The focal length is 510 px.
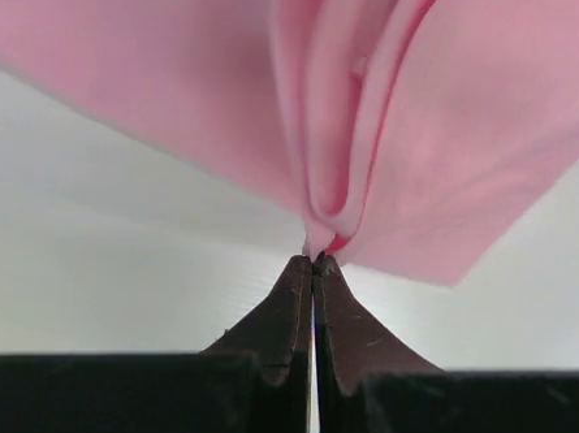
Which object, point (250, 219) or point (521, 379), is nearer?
point (521, 379)

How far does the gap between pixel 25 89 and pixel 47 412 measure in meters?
0.267

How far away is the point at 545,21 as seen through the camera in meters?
0.231

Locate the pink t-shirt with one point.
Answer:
(410, 86)

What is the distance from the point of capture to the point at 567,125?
0.837ft

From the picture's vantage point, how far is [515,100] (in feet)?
0.799

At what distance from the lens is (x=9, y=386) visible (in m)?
0.034

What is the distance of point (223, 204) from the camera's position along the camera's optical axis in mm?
276

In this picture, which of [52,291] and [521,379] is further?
[52,291]

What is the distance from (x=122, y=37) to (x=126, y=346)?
171mm

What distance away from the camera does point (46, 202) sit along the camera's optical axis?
0.276 meters

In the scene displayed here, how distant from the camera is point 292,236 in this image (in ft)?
0.922

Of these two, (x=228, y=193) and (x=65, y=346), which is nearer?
(x=228, y=193)

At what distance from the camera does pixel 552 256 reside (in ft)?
0.932

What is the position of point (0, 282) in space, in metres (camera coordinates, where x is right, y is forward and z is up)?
(-0.161, 0.289, -0.037)

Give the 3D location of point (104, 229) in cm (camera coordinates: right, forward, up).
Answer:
(-10.0, 28.0, -0.7)

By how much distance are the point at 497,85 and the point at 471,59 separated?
2.0cm
